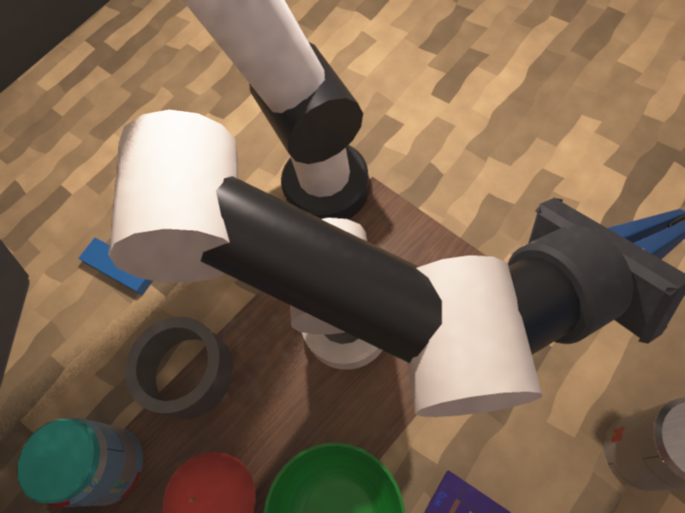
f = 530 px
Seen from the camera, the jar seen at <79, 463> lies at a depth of 46.1 cm.
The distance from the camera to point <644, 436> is 42.0 cm.
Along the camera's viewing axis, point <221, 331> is 60.2 cm out.
